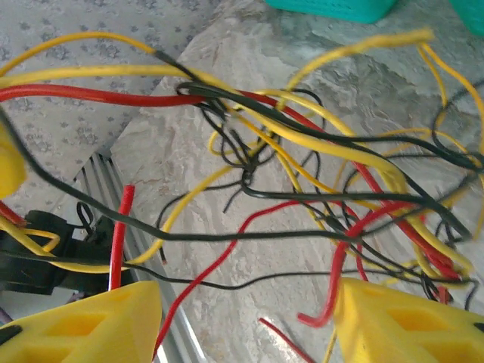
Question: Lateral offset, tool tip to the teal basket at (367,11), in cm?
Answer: Right 12.3 cm.

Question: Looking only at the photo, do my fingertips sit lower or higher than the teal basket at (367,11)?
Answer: Lower.

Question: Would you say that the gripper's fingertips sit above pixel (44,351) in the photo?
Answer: Yes.

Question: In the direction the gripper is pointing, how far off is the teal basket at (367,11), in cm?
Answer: About 26.3 cm.

